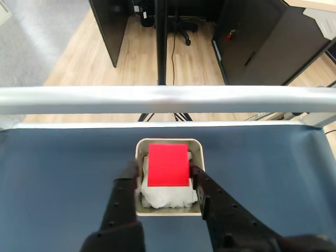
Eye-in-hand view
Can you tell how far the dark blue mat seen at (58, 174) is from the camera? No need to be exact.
26 cm
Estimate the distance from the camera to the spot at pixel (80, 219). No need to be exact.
23 cm
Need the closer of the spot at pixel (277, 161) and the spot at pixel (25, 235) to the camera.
the spot at pixel (25, 235)
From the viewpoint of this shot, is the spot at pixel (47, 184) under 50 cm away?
yes
